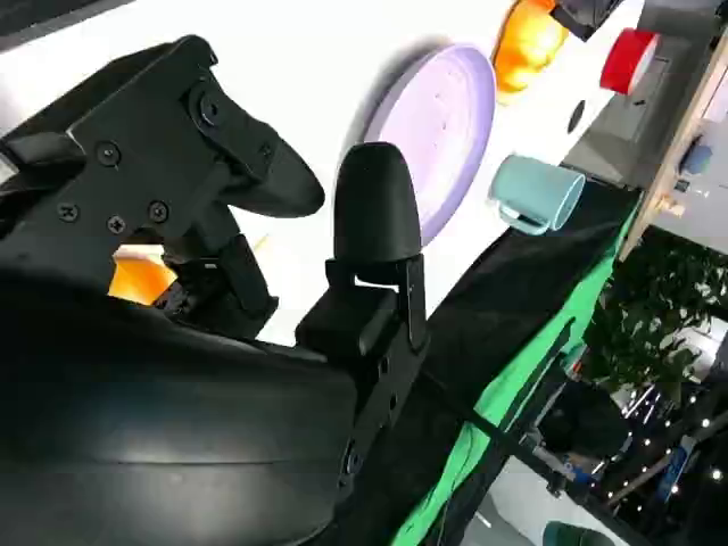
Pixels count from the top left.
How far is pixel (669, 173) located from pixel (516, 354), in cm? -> 170.4 centimetres
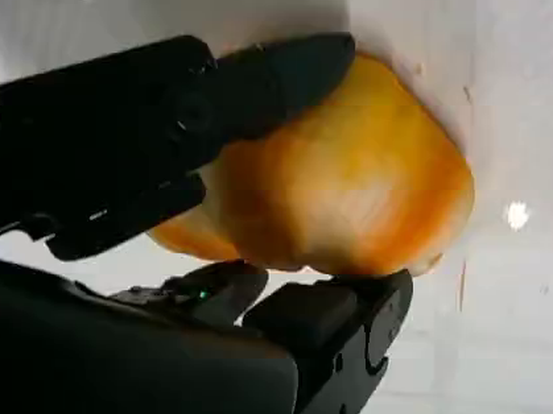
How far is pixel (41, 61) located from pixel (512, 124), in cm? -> 15.1 centimetres
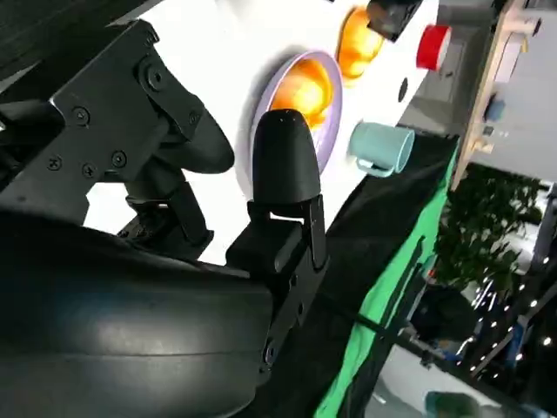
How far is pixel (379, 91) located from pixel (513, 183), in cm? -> 340.8 centimetres
